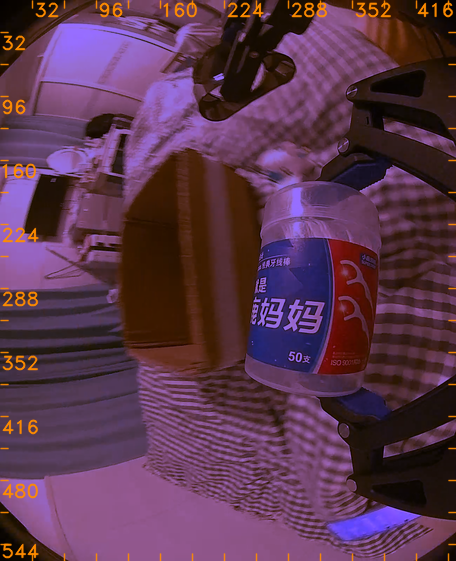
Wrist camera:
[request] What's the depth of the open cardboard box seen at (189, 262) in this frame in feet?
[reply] 0.7 feet.
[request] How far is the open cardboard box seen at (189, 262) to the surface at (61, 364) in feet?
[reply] 7.8 feet.
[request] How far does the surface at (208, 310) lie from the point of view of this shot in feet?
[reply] 0.7 feet.
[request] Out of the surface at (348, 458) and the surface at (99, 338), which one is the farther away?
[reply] The surface at (99, 338).
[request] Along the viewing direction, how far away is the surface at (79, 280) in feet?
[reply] 6.0 feet.
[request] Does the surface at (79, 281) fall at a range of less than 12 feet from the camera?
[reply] Yes.
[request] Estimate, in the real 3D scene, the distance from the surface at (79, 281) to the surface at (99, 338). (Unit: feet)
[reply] 2.1 feet.
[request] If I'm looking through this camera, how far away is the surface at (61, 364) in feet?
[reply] 5.1 feet.
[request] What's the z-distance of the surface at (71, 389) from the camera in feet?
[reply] 4.3 feet.
